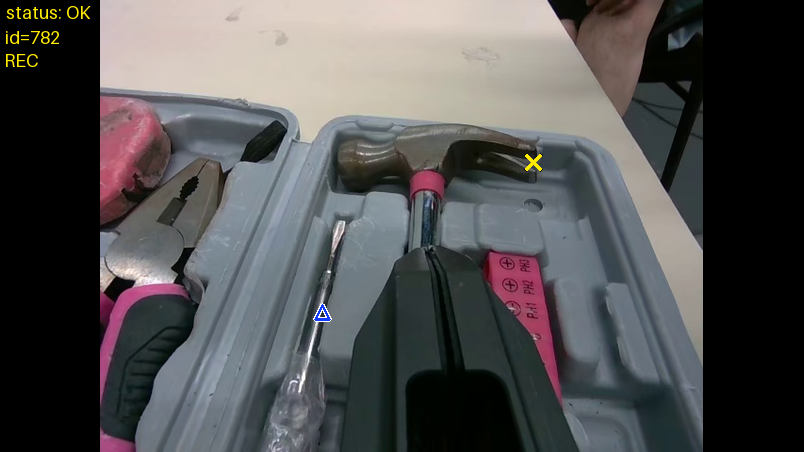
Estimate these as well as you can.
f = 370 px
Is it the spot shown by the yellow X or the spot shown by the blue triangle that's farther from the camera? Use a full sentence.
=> Depth comparison of the spot shown by the yellow X and the spot shown by the blue triangle: the farther is the spot shown by the yellow X.
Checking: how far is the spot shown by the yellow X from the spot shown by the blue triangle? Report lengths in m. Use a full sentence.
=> The vector from the spot shown by the yellow X to the spot shown by the blue triangle has a length of 0.107 m.
